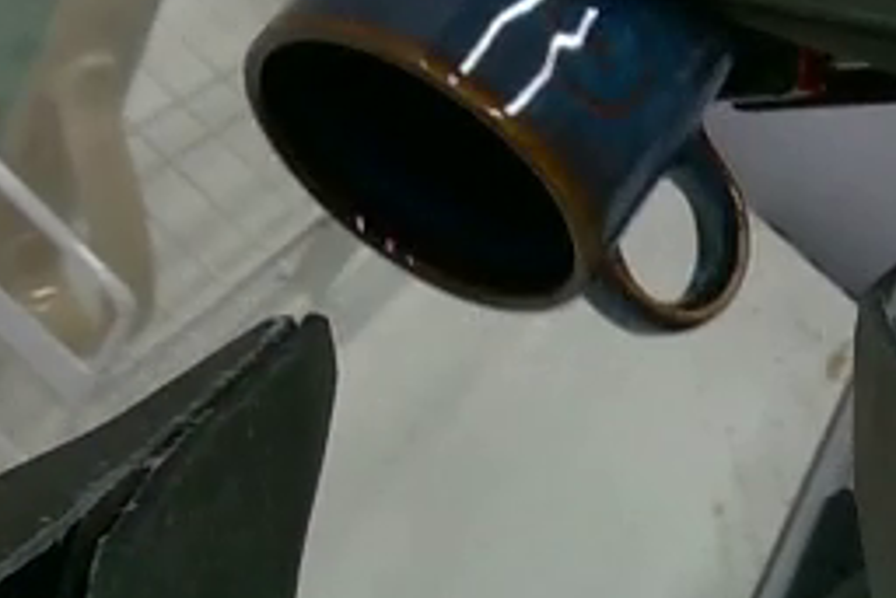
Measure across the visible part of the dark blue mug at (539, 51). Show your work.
True span ≈ 7.3 cm
Endpoints: (246, 79), (723, 35)
Span in the image = √((723 - 246)² + (79 - 35)²) = 479 px
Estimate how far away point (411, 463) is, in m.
0.538
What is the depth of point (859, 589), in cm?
54.8
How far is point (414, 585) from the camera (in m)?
0.504
